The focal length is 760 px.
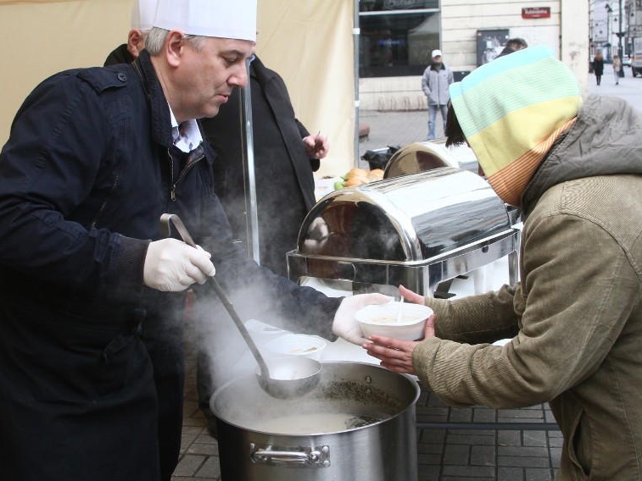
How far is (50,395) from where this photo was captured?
1835 mm

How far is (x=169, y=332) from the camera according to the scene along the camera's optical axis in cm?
226

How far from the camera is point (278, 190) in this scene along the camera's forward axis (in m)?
4.25

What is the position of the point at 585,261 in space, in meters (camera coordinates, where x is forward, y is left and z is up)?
(1.51, -0.53, -0.04)

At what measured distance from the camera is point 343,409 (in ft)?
8.14

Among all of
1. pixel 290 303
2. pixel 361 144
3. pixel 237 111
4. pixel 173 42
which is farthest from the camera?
pixel 361 144

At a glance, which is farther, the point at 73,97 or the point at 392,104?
the point at 392,104

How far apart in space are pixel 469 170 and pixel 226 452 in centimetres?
254

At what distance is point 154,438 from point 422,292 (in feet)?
4.25

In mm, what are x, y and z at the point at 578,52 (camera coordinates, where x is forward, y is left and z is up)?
(21473, -7262, 5291)

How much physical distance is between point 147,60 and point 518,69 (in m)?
0.94

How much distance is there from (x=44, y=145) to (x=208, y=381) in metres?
2.49

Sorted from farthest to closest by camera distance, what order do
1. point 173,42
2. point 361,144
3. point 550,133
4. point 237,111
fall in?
point 361,144
point 237,111
point 173,42
point 550,133

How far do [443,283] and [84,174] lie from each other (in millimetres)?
2480

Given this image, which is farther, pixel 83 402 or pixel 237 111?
pixel 237 111

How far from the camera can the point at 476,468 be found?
3766 mm

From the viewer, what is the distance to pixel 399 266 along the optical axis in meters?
3.01

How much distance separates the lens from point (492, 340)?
226 cm

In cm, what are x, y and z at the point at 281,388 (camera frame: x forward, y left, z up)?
(222, 11, -43)

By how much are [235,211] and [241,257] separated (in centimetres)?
166

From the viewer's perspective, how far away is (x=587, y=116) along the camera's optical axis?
5.31 feet

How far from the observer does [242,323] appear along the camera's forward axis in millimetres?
2068
